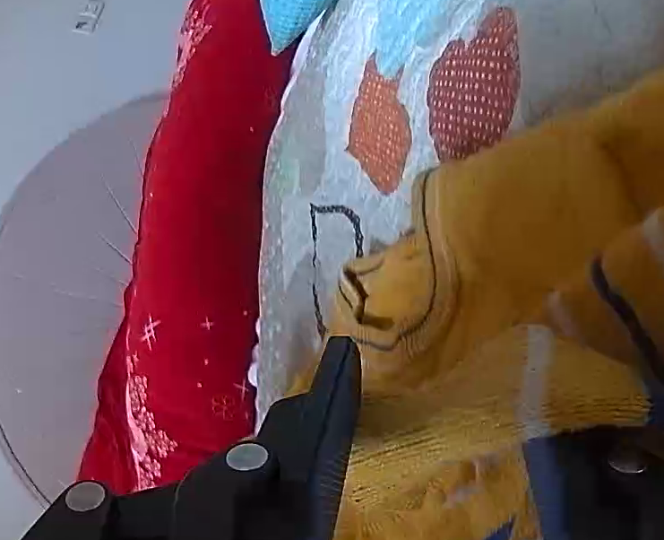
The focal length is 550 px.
Along the camera's viewing axis, the point at <582, 160> is 5.3 inches out.
Along the camera's viewing axis, the point at <612, 141> is 4.9 inches out.
Along the camera's viewing axis, the point at <594, 153> is 5.1 inches out.
Along the camera's viewing axis, the point at <306, 214> is 19.4 inches out.
